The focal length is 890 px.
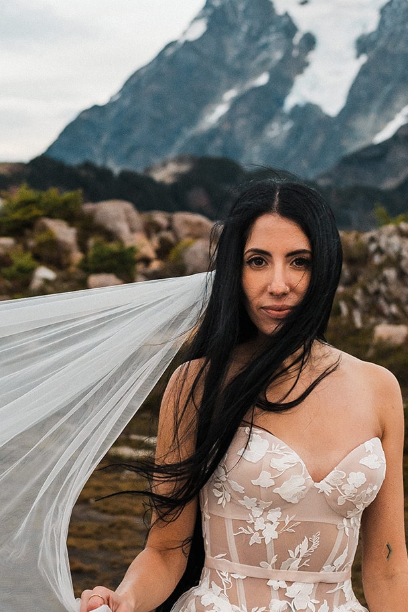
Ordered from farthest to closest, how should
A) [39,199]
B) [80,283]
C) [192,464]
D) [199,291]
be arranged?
[39,199], [80,283], [199,291], [192,464]

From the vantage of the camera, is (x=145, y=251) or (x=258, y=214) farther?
(x=145, y=251)

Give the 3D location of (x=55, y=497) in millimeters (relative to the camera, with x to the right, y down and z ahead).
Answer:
(-352, 452, 2103)

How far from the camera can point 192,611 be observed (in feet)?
6.20

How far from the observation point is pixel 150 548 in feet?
6.42

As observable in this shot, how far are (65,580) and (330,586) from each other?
1.98ft

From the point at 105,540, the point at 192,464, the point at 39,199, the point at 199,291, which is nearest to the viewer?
the point at 192,464

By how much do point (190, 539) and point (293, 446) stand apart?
35 cm

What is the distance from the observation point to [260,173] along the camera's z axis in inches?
84.2

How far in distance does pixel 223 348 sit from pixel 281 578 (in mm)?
506

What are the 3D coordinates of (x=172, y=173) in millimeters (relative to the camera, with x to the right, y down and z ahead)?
(-2095, -8875, 60779)

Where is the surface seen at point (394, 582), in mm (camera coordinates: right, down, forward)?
(418, 607, 1897)

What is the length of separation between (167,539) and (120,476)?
677 centimetres

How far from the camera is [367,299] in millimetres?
14967

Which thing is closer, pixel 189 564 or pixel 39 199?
pixel 189 564

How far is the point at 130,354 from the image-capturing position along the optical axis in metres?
2.26

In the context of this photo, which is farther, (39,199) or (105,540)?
(39,199)

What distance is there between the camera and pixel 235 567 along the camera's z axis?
1866 millimetres

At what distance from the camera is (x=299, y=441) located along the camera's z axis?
187cm

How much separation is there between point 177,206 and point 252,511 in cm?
4716

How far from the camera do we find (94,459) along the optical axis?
215 centimetres

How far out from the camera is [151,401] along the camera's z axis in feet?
25.6

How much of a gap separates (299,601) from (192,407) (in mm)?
474
